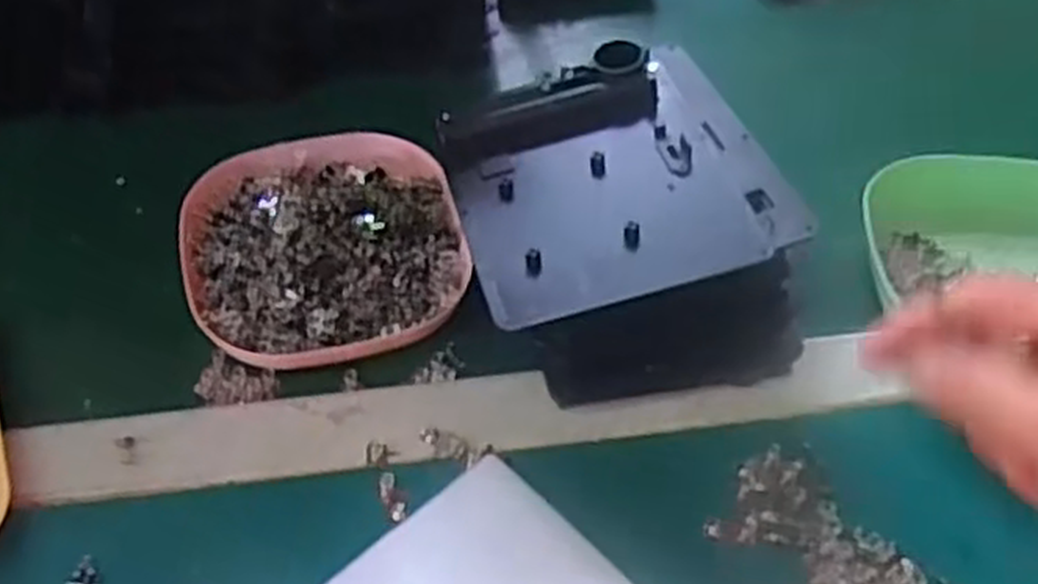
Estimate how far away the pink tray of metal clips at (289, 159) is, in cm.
50.1
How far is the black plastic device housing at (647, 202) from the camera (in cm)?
43.2
